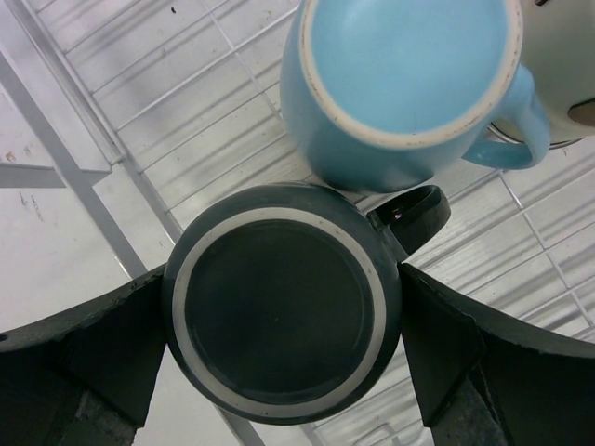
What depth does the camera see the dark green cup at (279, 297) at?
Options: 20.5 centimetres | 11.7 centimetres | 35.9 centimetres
11.7 centimetres
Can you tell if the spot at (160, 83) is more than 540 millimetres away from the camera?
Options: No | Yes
No
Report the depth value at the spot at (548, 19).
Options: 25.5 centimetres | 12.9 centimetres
12.9 centimetres
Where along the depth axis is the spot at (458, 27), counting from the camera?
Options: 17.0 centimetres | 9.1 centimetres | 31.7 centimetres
9.1 centimetres
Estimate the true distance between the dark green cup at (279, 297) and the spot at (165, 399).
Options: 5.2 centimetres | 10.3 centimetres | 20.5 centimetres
20.5 centimetres
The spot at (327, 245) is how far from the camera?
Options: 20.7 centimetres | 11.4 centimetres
11.4 centimetres
